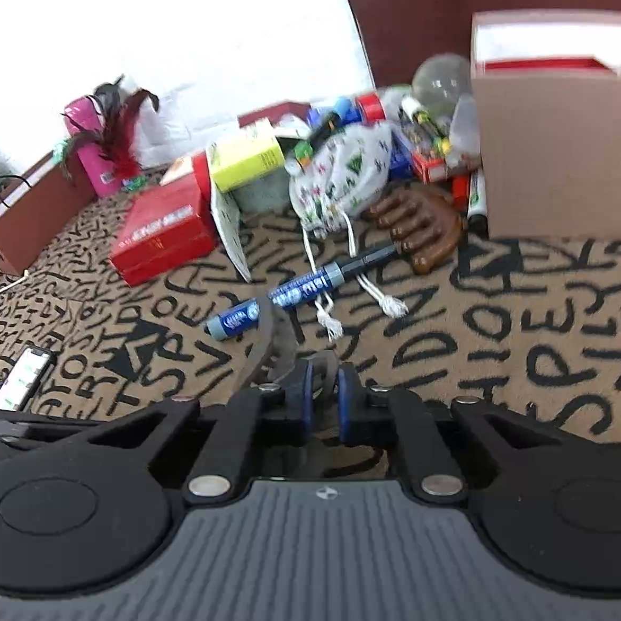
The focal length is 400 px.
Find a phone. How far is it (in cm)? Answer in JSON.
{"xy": [22, 378], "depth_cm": 29.4}
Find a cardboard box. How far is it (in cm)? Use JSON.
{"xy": [608, 160], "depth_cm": 18.3}
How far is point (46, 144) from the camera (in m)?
0.705
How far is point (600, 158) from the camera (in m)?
0.184
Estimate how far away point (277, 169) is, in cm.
36.1
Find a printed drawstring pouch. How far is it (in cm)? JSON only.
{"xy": [343, 171], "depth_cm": 30.1}
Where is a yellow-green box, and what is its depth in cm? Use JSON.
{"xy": [247, 155], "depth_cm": 33.8}
